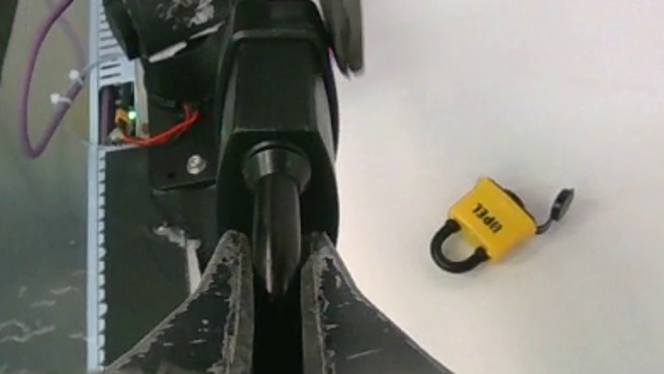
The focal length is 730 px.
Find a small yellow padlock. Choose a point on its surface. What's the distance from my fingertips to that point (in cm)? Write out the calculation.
Where the fingertips would meet: at (279, 245), depth ~ 14.9 cm
Small yellow padlock: at (489, 215), depth ~ 46.8 cm
Ahead = object depth - fingertip depth = 46.8 - 14.9 = 31.9 cm
Right of the fingertips ~ 13.3 cm
Down from the fingertips ~ 1.9 cm
Straight-line distance = sqrt(ahead**2 + right**2 + down**2) = sqrt(31.9**2 + 13.3**2 + 1.9**2) = 34.6 cm
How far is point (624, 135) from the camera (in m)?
0.522
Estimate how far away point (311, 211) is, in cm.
14.3
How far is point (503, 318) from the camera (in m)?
0.453
